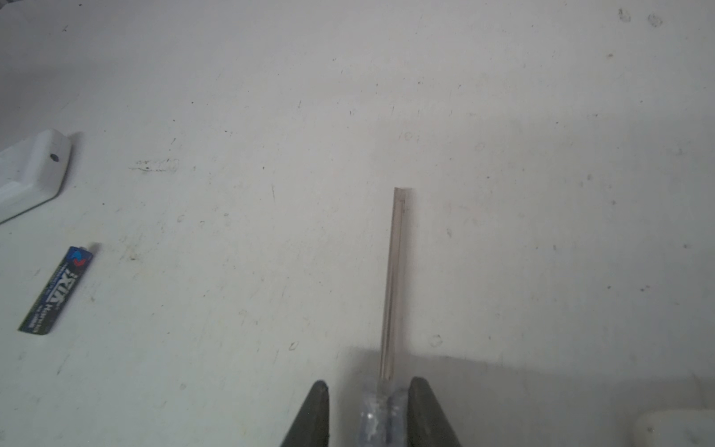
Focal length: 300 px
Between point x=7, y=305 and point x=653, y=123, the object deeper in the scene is point x=7, y=305.
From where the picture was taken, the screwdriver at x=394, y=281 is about twelve centimetres away.
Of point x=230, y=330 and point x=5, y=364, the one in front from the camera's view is point x=230, y=330.
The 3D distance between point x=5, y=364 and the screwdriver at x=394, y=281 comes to twenty-one centimetres.
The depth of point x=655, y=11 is fourteen centimetres.
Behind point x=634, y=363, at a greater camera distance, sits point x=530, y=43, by seven centimetres.
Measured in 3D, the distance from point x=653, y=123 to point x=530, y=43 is seven centimetres.
